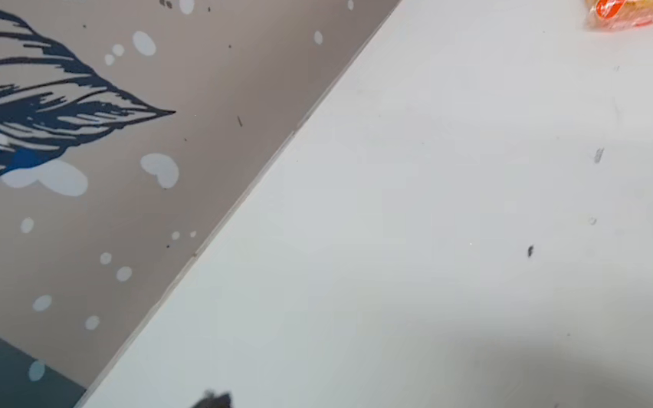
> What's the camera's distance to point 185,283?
12.7 inches
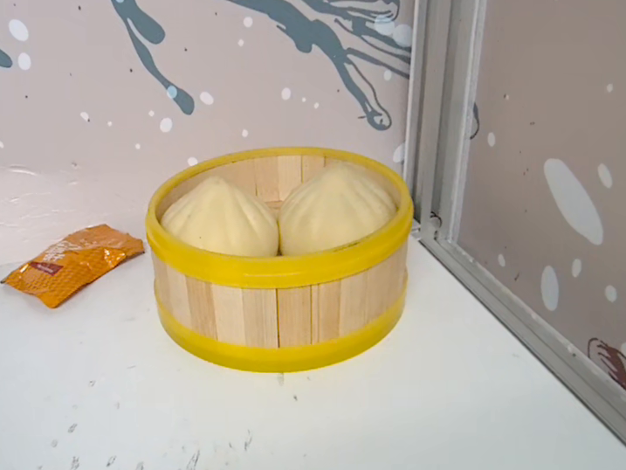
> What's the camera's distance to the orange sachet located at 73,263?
16.2 inches
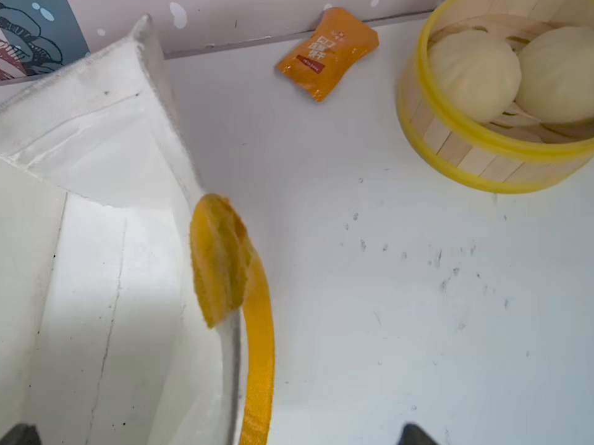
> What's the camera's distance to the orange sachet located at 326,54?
16.9 inches
